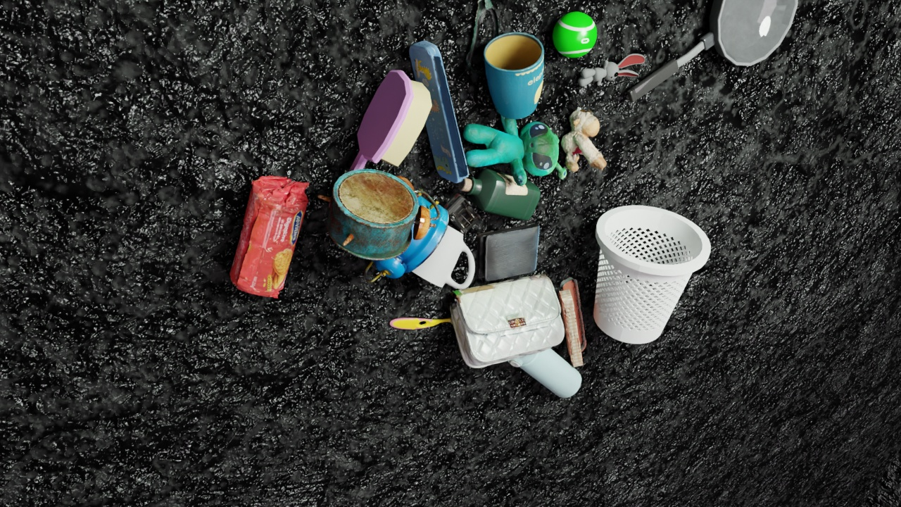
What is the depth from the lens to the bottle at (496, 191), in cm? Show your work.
Opposite edges: (463, 182), (537, 205)
Real size across the view: about 12.3 cm
Size in the image = sqrt((537 - 463)^2 + (205 - 182)^2) = 77 px
Focal length: about 650 px
Depth = focal length * real size / size in the image = 650 * 12.3 / 77 = 103.8 cm
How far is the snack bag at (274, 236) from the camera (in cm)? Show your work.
Opposite edges: (284, 177), (255, 295)
Real size across the view: about 16.8 cm
Size in the image = sqrt((284 - 255)^2 + (295 - 177)^2) = 122 px
Depth = focal length * real size / size in the image = 650 * 16.8 / 122 = 89.5 cm
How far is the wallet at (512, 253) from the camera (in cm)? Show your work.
Opposite edges: (478, 254), (537, 254)
Real size across the view: about 10.2 cm
Size in the image = 537 - 478 = 59 px
Depth = focal length * real size / size in the image = 650 * 10.2 / 59 = 112.4 cm
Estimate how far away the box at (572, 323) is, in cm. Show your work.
Opposite edges: (567, 278), (580, 366)
Real size across the view: about 17.3 cm
Size in the image = sqrt((580 - 567)^2 + (366 - 278)^2) = 89 px
Depth = focal length * real size / size in the image = 650 * 17.3 / 89 = 126.3 cm
